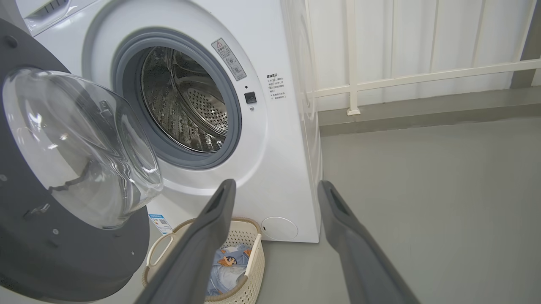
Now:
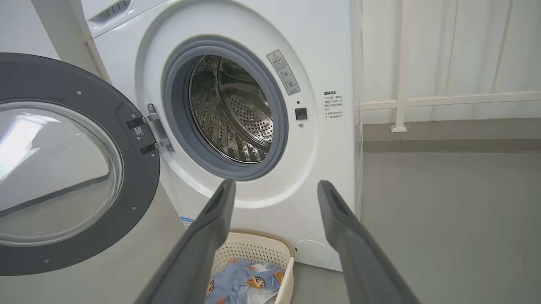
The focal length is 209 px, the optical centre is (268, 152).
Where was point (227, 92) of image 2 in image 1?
[184, 86]
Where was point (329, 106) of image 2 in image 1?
[272, 88]
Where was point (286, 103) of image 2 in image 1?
[235, 89]
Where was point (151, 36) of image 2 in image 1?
[95, 31]
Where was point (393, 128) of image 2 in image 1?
[348, 112]
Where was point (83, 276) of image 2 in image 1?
hidden
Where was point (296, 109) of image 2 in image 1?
[246, 94]
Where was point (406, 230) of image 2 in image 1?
[362, 199]
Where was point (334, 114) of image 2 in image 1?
[278, 95]
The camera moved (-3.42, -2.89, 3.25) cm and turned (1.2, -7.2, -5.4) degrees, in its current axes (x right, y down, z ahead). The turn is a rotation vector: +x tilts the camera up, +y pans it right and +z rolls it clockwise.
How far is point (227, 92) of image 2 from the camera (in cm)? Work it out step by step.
Match in image 1: (184, 86)
Lens distortion: small
Without the rotation = (184, 86) rotated by (-1.2, 7.2, 5.4) degrees = (220, 87)
Parallax in x = 220 - 227 = -7 px, too small to triangulate
Estimated depth ≈ 77.3 cm
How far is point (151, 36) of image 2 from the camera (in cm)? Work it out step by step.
Match in image 1: (95, 31)
Lens distortion: too large to triangulate
Estimated depth ≈ 43.1 cm
